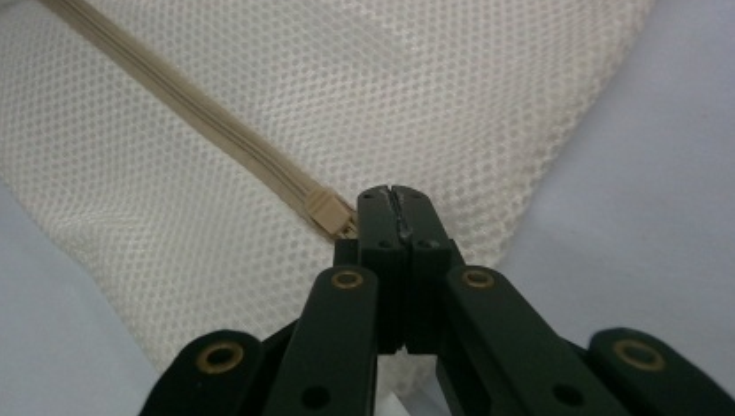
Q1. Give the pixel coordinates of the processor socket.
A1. not in frame

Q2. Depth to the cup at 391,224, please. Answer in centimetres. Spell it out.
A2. no cup visible

Q3. Point to the small zipper slider.
A3. 332,211

Q4. From the camera, how far is pixel 296,119, in centimetres? Spell it out.
A4. fifteen centimetres

Q5. I'd like the distance from the camera to pixel 459,22. Answer in centimetres. Spell it out.
A5. fifteen centimetres

